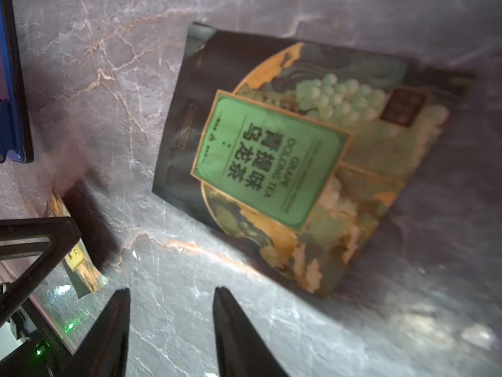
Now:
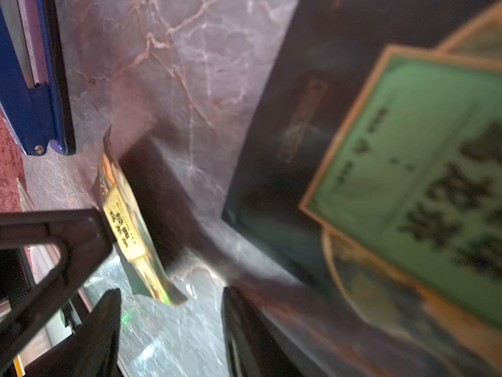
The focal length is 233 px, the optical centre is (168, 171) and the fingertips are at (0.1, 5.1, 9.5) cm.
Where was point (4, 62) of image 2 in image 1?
out of view
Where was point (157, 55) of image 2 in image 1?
[106, 84]
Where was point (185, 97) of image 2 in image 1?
[126, 113]
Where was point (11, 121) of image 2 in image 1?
out of view
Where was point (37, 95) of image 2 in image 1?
out of view
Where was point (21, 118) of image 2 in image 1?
out of view
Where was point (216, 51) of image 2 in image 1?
[143, 85]
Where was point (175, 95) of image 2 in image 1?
[119, 111]
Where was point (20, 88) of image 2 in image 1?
out of view
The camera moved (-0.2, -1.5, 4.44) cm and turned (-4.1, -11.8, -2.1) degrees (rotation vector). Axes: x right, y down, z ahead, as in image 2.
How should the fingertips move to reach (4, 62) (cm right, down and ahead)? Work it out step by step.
In image 1: out of view, so can't triangulate
Depth ≈ 15.3 cm
Right of the camera ≈ -10.8 cm
Down from the camera ≈ -6.6 cm
From the fingertips = (right, down, depth) − fingertips = (-10.8, -6.6, 15.3) − (0.1, 5.1, 9.5) = (-10.9, -11.7, 5.8) cm
Between the fingers? no
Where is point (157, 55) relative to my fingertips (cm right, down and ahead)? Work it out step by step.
In image 1: (106, 84)
Lens distortion: small, but non-square pixels can throw off triangulation
Depth ≈ 9.7 cm
Right of the camera ≈ -0.4 cm
Down from the camera ≈ -4.5 cm
From the fingertips = (right, down, depth) − fingertips = (-0.4, -4.5, 9.7) − (0.1, 5.1, 9.5) = (-0.5, -9.6, 0.2) cm
Between the fingers? no
